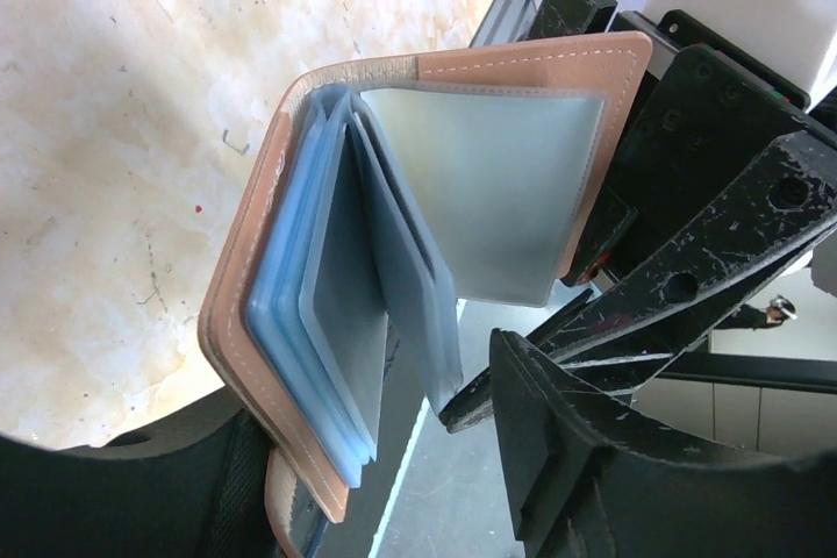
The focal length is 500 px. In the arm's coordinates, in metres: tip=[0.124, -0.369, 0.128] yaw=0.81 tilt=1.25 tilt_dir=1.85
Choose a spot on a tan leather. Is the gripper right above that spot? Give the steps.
Tan leather: pixel (596, 63)
Spot straight below the gripper: (177, 337)
Error right in the image ≈ -0.006 m (measured in the arm's xy plane; from this camera angle, the point appears right of the landing spot)
Error up in the image ≈ 0.067 m
Image right, in the arm's axes = (cos(yaw), sin(yaw)) = (cos(0.81), sin(0.81)) = (0.689, 0.724)
Image up, in the arm's axes = (-sin(yaw), cos(yaw)) = (-0.724, 0.689)
Move = error right × image right + error up × image up = -0.006 × (0.689, 0.724) + 0.067 × (-0.724, 0.689) = (-0.053, 0.042) m
Target = tip + move = (0.124, -0.369) + (-0.053, 0.042) = (0.071, -0.327) m
Length of the move = √((-0.053)² + 0.042²) = 0.068 m
Lined up (within 0.02 m)? 0.068 ≥ 0.02, so no
